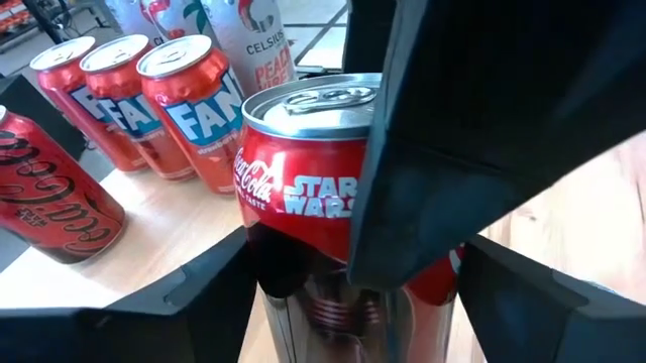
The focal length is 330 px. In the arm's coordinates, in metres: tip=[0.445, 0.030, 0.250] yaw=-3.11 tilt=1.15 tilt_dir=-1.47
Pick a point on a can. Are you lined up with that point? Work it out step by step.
Can: pixel (303, 192)
Where the gripper would land if lowered vertically: (356, 241)
Gap right in the image ≈ -0.008 m
Gap up in the image ≈ -0.015 m (measured parallel to the ground, though from here the point appears above the landing spot)
Image right, in the arm's axes = (cos(yaw), sin(yaw)) = (cos(-3.11), sin(-3.11)) = (-1.000, -0.032)
Image up, in the arm's axes = (-sin(yaw), cos(yaw)) = (0.032, -1.000)
Move = gap right × image right + gap up × image up = -0.008 × (-1.000, -0.032) + (-0.015) × (0.032, -1.000) = (0.008, 0.015) m
Goal = tip + move = (0.445, 0.030) + (0.008, 0.015) = (0.453, 0.045) m
Length of the move = √(0.008² + 0.015²) = 0.017 m
Lined up (within 0.02 m)? 0.017 < 0.02, so yes
